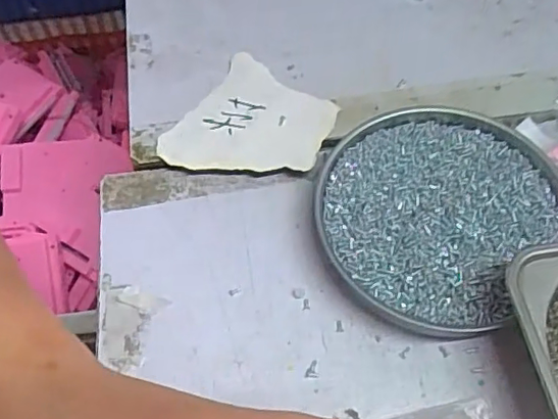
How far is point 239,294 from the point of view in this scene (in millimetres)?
336

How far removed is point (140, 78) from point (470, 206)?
230 mm

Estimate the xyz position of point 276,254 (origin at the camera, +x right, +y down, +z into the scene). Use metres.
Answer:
(-0.001, 0.026, 0.342)

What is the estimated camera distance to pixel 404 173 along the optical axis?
36.0 centimetres

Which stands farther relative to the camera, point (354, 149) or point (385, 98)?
point (385, 98)

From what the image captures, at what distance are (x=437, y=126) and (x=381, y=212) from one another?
0.067 m

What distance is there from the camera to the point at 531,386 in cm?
30.2

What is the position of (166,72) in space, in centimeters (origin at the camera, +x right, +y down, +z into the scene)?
(-7.6, -9.3, 40.9)

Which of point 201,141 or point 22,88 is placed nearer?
point 201,141

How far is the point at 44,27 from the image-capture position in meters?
1.221

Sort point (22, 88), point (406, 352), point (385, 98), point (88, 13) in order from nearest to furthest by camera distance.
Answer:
point (406, 352) → point (385, 98) → point (22, 88) → point (88, 13)

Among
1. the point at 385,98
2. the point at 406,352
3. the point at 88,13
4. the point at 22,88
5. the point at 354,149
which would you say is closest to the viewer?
the point at 406,352

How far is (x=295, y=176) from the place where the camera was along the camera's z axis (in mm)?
372

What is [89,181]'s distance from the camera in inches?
29.76

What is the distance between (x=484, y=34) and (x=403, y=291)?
0.211 meters

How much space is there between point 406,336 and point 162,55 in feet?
0.812

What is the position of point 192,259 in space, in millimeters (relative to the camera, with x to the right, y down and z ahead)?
(-50, 28, 346)

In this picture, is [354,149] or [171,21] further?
[171,21]

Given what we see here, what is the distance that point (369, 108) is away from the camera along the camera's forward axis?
0.390 m

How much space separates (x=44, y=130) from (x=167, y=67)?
612 millimetres

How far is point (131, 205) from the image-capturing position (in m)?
0.364

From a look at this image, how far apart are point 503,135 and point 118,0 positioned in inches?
40.48

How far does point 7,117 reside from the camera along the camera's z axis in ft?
2.769
